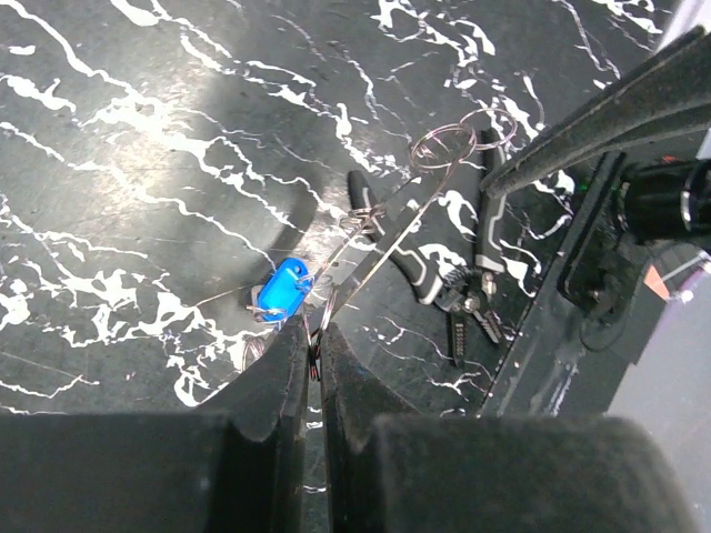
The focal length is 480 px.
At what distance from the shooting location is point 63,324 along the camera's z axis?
0.865 ft

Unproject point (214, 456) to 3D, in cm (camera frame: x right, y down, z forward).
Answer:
(-1.0, 1.4, 3.4)

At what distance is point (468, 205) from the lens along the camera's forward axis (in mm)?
361

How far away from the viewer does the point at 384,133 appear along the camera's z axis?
332mm

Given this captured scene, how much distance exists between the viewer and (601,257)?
0.408 m

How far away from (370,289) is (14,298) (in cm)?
21.7

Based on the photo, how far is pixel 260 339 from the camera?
30.9 centimetres

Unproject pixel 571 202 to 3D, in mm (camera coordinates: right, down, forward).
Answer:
(173, -51, 399)

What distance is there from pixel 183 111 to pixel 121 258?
9.5 centimetres

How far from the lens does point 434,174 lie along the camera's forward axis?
349 mm

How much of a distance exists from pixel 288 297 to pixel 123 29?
0.598ft

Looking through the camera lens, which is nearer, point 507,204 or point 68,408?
point 68,408

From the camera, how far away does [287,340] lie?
0.392 feet

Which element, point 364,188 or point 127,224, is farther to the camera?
point 364,188

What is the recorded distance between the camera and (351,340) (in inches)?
13.12

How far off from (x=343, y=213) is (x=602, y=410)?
0.957 feet

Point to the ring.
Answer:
(367, 212)
